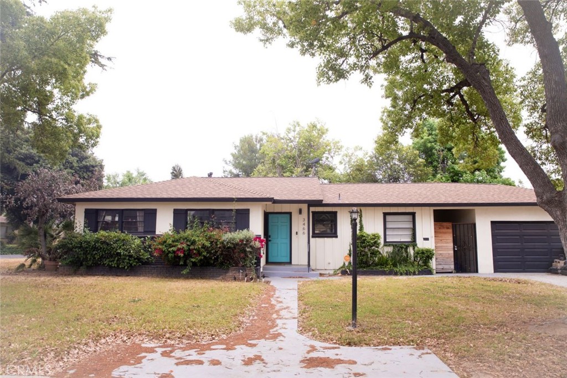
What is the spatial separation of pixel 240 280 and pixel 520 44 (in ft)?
34.9

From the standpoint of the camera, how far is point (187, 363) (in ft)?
17.2

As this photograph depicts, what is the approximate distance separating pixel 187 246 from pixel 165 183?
4986mm

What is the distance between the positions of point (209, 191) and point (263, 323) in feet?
28.3

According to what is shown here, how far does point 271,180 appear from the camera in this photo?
64.2 ft

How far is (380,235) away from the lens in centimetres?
1576

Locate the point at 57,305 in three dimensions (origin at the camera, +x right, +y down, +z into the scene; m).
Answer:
(-4.75, 2.46, 8.27)

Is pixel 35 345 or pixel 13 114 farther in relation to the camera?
pixel 13 114

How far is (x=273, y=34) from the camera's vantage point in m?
11.2

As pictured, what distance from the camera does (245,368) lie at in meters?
5.09

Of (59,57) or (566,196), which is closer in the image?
(566,196)

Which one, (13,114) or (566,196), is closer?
(566,196)

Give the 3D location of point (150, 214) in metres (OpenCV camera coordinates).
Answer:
(-5.13, 0.98, 15.14)

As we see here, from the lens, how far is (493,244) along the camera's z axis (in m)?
15.7

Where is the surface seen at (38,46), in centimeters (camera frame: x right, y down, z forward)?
(-675, -392, 1084)

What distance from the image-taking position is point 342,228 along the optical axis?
631 inches

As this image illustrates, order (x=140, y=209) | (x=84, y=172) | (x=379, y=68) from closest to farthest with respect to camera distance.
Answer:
(x=379, y=68), (x=140, y=209), (x=84, y=172)

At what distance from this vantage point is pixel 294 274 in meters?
14.4

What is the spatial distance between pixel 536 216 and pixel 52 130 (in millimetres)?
18352

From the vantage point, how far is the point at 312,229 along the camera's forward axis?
1609 cm

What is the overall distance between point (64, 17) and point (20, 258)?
56.4 feet

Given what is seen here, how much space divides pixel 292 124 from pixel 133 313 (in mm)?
32957

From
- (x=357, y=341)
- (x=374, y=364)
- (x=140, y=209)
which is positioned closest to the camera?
(x=374, y=364)
